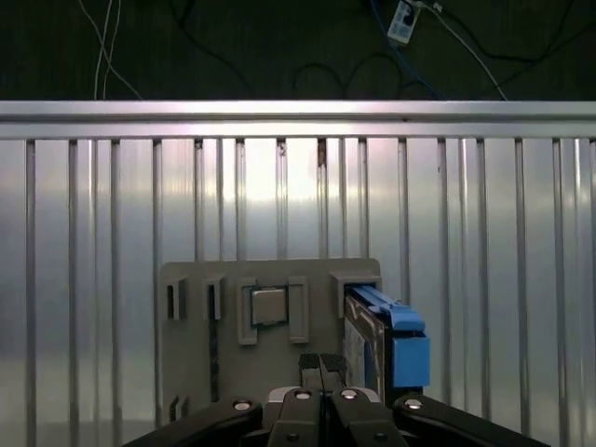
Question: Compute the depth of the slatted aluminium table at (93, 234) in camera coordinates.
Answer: 13.9 inches

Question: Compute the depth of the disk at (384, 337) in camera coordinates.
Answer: 8.0 inches

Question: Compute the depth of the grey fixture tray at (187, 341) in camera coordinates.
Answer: 13.5 inches

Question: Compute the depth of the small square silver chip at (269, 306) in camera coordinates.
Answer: 13.3 inches

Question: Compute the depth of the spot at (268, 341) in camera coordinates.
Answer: 13.6 inches

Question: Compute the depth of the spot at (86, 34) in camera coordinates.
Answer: 46.6 inches

